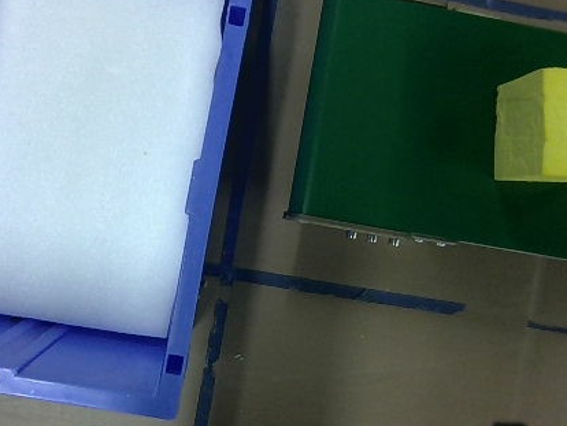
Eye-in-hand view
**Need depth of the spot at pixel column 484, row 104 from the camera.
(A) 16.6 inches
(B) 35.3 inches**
A

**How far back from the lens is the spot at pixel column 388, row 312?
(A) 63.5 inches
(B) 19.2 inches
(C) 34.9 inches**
B

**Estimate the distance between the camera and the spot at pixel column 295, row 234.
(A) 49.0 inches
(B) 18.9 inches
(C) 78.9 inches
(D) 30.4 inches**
B

